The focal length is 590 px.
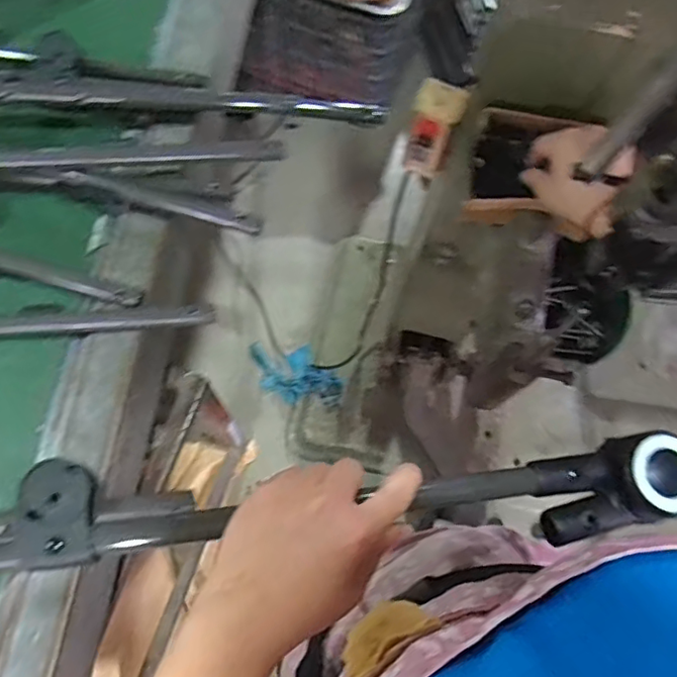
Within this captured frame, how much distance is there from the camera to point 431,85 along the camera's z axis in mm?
637

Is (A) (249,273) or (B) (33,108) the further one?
(A) (249,273)

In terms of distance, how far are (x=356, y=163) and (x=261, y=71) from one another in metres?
0.349

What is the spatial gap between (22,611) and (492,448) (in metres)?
1.046

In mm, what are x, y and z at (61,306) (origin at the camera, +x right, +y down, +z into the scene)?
(-262, -30, 560)

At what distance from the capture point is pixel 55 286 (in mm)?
565

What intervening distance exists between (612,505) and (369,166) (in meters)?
1.425

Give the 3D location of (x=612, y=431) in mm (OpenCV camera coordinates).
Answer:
(674, 230, 1457)

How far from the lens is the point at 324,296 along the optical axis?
150.6cm

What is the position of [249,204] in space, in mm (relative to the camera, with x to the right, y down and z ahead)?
(-238, -356, 1574)

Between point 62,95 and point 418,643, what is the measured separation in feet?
2.012

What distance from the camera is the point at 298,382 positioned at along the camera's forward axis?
1358 millimetres

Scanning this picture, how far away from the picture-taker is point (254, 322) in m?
1.482

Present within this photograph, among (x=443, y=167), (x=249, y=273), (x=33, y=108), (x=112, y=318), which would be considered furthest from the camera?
(x=249, y=273)

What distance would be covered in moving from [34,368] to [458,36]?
1467 mm

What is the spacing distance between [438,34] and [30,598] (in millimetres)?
1661

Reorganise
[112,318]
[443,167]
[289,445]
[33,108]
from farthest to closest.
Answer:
[289,445]
[443,167]
[33,108]
[112,318]

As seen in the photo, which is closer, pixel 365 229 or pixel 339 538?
pixel 339 538

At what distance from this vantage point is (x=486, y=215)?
60.8 centimetres

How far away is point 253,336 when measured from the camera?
4.817ft

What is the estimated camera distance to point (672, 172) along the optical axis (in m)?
0.225

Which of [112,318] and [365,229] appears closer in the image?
[112,318]

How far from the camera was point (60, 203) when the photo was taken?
61.4 cm
